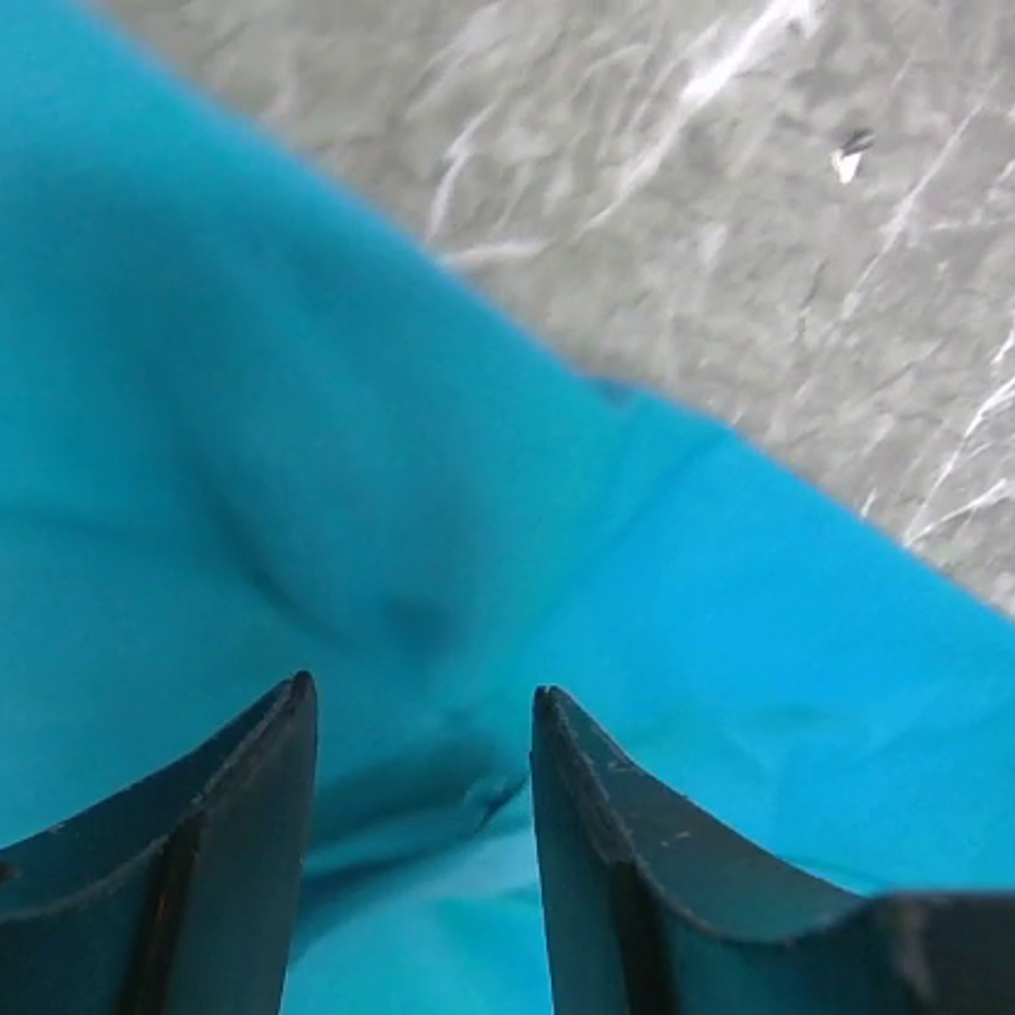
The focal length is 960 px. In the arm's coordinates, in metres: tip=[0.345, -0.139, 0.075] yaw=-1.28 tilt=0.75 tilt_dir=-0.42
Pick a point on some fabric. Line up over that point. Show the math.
Fabric: pixel (91, 428)
Where the gripper would land: (285, 595)
Offset right in the picture ≈ -0.039 m
Offset up in the picture ≈ 0.042 m
Picture right, in the arm's axes = (cos(yaw), sin(yaw)) = (cos(-1.28), sin(-1.28)) = (0.287, -0.958)
Picture up, in the arm's axes = (-sin(yaw), cos(yaw)) = (0.958, 0.287)
Move = offset right · picture right + offset up · picture up = -0.039 · (0.287, -0.958) + 0.042 · (0.958, 0.287) = (0.029, 0.049) m
Goal = tip + move = (0.345, -0.139) + (0.029, 0.049) = (0.374, -0.090) m
Length of the move = √(0.029² + 0.049²) = 0.057 m
Lined up before the move (within 0.02 m)? 0.057 ≥ 0.02, so no
